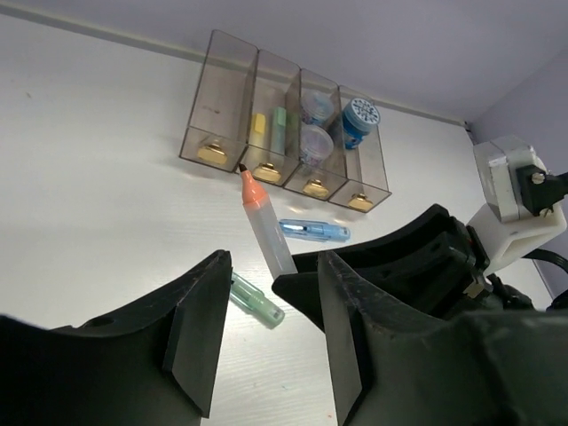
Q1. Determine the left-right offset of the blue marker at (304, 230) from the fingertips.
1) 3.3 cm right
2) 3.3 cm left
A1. 1

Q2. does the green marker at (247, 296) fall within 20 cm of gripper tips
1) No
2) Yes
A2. 1

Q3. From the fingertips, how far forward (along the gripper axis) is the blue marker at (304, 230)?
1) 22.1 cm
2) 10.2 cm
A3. 1

